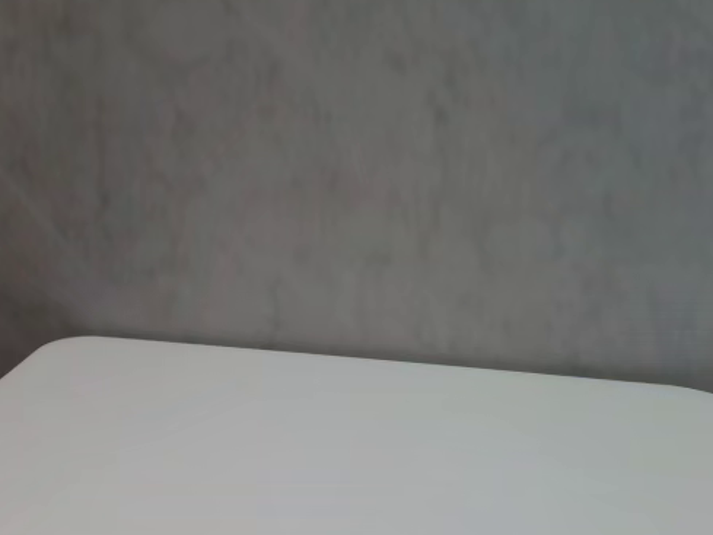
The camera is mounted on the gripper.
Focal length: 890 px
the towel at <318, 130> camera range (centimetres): not in this picture
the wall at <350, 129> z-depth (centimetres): 52
